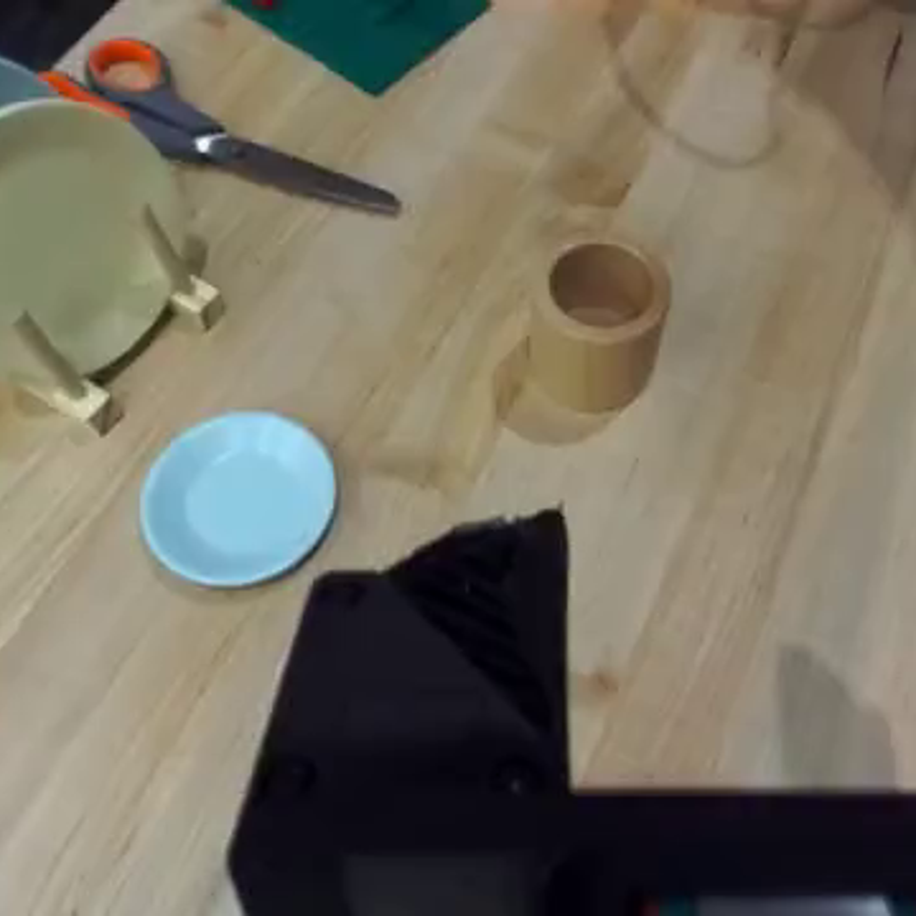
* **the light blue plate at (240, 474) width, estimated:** 3.1 inches
